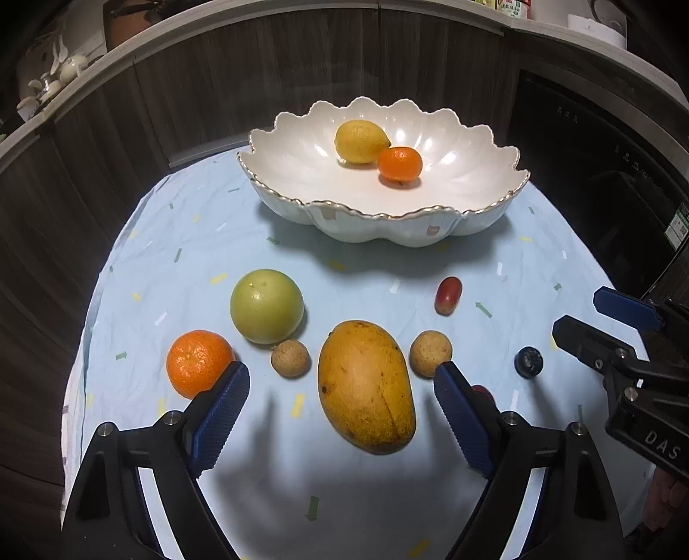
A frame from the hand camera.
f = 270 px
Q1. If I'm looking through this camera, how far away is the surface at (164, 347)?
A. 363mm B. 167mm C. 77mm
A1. B.

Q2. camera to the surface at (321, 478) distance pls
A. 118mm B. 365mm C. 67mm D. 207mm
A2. A.

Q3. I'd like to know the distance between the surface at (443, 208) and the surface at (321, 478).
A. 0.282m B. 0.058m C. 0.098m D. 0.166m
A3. D.

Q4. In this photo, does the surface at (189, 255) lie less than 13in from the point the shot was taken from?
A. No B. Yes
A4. B.

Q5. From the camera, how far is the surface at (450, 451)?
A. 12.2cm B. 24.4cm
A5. A.

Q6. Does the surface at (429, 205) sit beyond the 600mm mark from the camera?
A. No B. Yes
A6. A.

